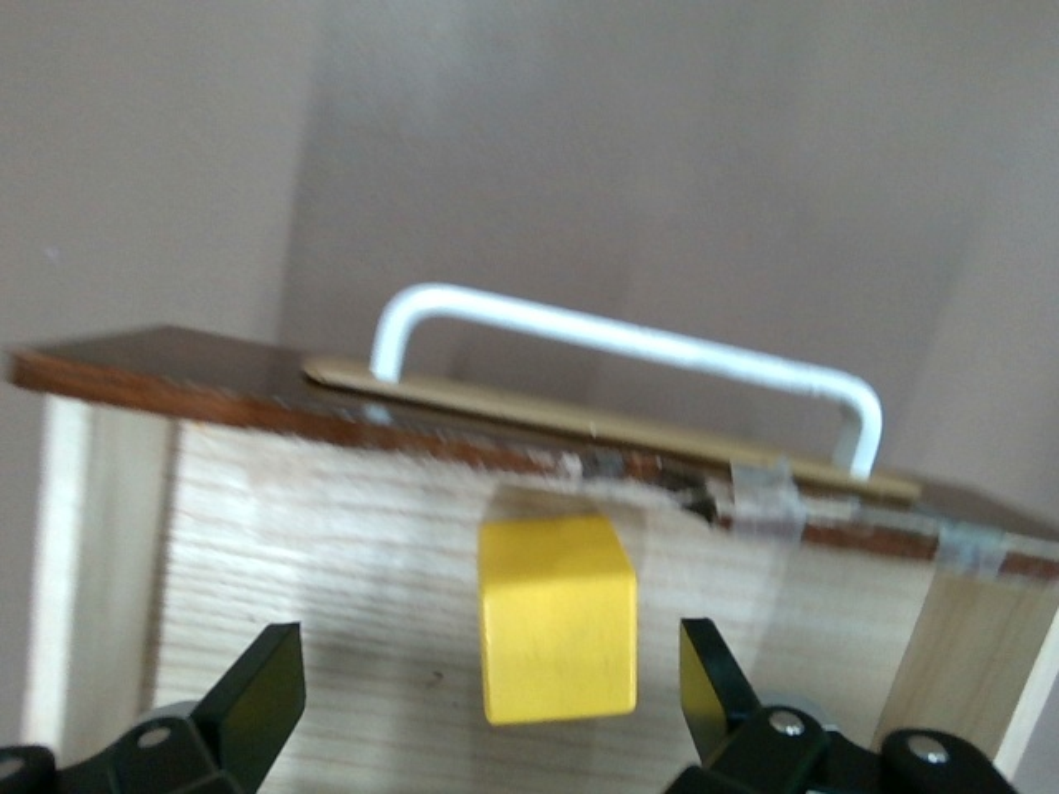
[request] Could you tell me the width of the yellow block at (556, 578)? Reply in plain English.
[reply] A grasp on the yellow block at (556, 578) requires a jaw opening of about 48 mm.
[request] Estimate the distance from the camera to the white handle at (421, 301). Reply in plain English.
[reply] The estimated depth of the white handle at (421, 301) from the camera is 188 mm.
[request] Can you tell how far the yellow block at (556, 578) is from the camera? Reply in plain English.
[reply] Relative to the camera, the yellow block at (556, 578) sits at a depth of 196 mm.
